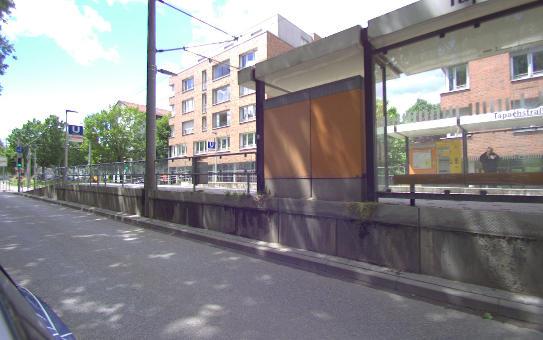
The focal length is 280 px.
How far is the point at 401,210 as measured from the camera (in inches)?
150

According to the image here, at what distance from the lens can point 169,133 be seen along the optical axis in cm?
4156

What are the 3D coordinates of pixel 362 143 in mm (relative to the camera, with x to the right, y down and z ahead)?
(1452, -379, 4287)

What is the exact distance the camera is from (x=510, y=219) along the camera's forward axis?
10.1 feet

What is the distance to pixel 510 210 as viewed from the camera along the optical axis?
3.08m

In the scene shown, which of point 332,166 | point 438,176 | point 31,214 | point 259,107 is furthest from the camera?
point 31,214

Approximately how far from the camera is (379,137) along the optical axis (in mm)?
4148

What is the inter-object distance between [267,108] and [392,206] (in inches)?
116

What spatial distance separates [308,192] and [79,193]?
12.8 m

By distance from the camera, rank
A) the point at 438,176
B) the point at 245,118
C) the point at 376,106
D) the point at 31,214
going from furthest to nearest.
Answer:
the point at 245,118, the point at 31,214, the point at 376,106, the point at 438,176

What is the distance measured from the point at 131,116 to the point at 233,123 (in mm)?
29745

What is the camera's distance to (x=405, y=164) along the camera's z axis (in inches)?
153

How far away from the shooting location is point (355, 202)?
4.25 metres

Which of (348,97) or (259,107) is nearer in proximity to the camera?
(348,97)

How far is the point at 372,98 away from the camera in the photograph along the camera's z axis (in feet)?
13.6

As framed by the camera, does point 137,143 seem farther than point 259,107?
Yes

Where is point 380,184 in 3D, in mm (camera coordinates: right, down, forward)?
(1673, 222, 4166)

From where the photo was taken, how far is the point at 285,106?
5.27 metres

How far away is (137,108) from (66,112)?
4212cm

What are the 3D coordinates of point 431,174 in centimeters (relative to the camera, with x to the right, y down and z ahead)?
(220, 7, 377)

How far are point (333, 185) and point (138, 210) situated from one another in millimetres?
7061

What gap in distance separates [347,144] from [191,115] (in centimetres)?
3377

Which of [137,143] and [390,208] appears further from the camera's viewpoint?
[137,143]
